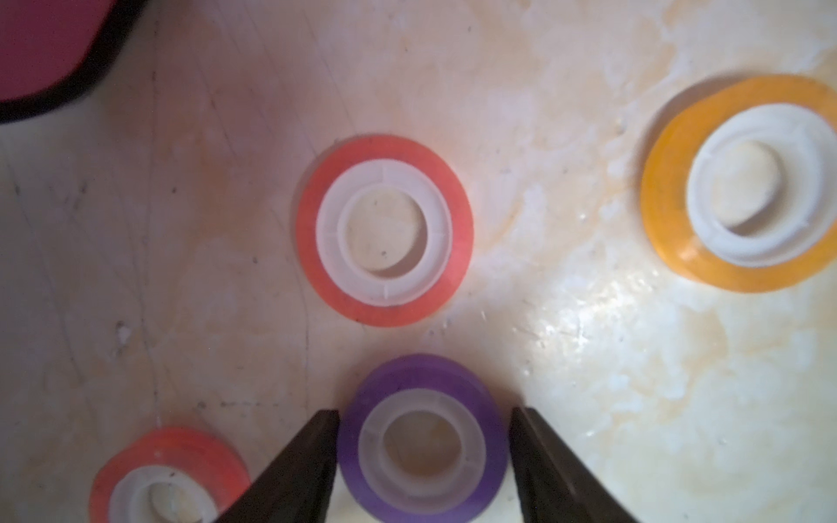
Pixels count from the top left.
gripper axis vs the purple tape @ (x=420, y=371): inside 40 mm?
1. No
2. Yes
2. Yes
